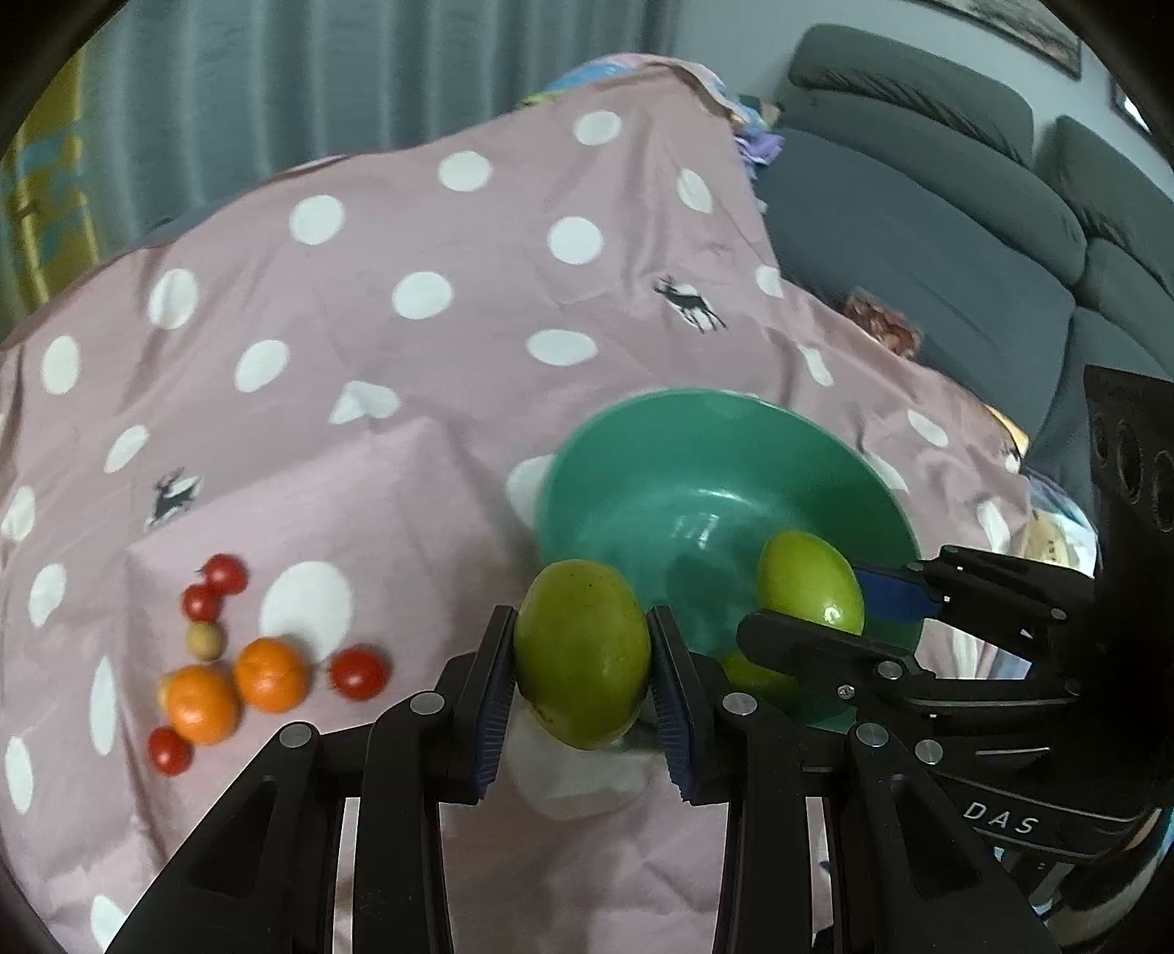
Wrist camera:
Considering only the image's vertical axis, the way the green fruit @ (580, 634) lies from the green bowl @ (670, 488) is down.
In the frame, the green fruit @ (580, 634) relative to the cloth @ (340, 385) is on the right.
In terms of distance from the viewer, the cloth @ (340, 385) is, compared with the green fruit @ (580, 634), farther.
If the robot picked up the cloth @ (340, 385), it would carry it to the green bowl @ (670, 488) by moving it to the right in the frame.
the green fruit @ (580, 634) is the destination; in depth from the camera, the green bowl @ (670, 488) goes closer
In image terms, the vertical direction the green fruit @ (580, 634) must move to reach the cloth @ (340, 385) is up.
